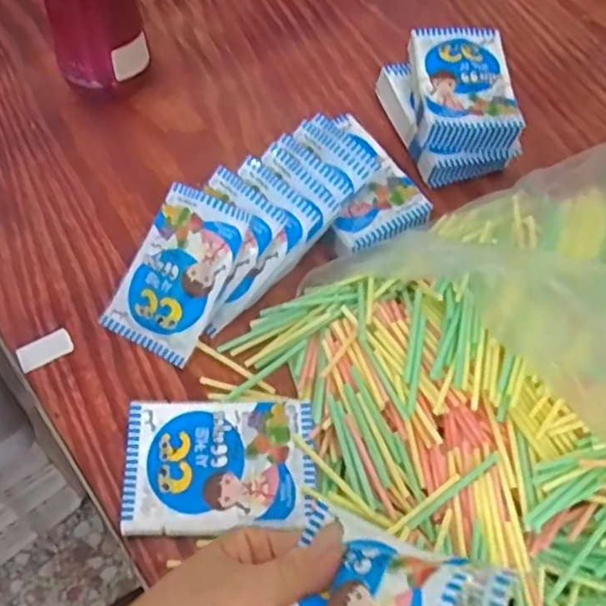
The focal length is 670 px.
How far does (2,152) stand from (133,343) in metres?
0.191

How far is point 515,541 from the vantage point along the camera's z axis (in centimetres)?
35.0

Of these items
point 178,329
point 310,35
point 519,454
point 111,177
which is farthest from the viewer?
point 310,35

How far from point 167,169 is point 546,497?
33.5 centimetres

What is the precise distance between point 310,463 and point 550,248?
0.625ft

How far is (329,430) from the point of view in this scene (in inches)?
15.10

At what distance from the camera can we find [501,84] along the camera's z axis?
49.4 cm

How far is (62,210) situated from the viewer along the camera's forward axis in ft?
1.544

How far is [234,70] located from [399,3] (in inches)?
7.09

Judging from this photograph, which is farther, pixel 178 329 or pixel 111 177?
pixel 111 177

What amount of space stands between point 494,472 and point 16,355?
29.1 centimetres

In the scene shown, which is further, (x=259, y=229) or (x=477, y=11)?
(x=477, y=11)

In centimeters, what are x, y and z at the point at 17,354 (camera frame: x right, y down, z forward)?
(-17.5, 3.2, 41.1)

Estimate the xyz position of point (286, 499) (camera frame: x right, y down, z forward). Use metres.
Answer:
(-0.009, 0.107, 0.367)

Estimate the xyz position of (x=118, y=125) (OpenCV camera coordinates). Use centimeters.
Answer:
(-14.0, -13.5, 50.5)

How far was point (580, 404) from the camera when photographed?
363mm

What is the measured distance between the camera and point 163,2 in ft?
1.902

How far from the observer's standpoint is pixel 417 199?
46.2 cm

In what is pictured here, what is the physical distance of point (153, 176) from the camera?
478 millimetres

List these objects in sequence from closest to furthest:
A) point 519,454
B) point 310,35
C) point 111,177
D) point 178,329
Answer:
point 519,454 < point 178,329 < point 111,177 < point 310,35

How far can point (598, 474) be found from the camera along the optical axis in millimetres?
358

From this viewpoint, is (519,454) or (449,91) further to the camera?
(449,91)
